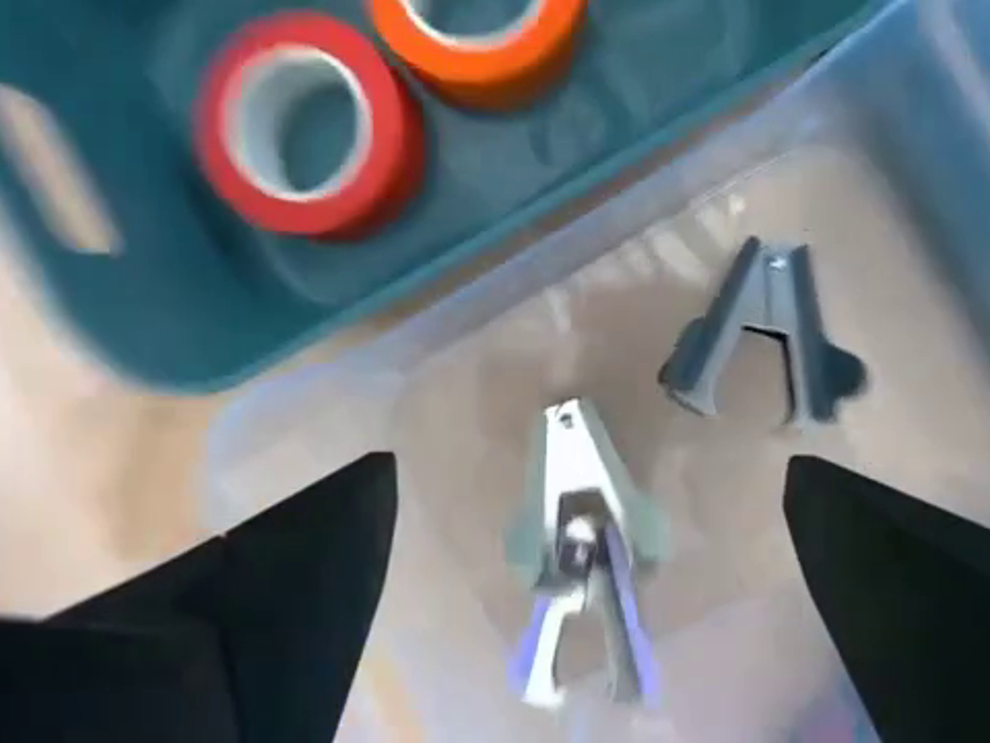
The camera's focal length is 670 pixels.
**Question:** If a tool sweeps the orange roll at (489, 71) rightward in the camera image, does the orange roll at (489, 71) get closer to the red tape roll at (298, 52)?
**Answer:** no

**Question:** Suppose a toy car drives from the red tape roll at (298, 52) straight to the photo's right side. Does it have to cross the middle of the photo?
**Answer:** yes

